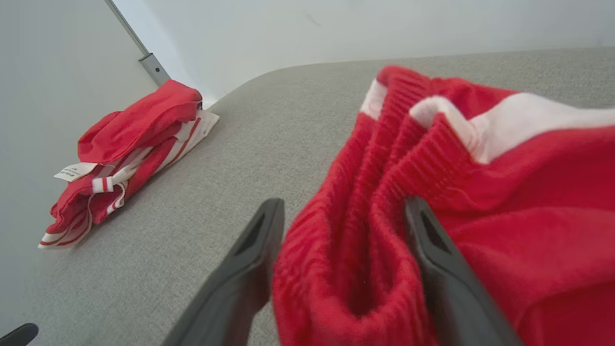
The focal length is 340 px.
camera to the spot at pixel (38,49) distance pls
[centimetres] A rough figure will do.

86 cm.

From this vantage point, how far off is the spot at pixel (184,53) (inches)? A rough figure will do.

39 in.

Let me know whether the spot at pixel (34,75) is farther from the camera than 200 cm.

No.

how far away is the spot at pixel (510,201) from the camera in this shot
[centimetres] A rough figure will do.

11 cm.

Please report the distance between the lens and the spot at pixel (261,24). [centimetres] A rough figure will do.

74 cm.

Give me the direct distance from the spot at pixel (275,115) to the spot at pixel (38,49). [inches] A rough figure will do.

31 in.

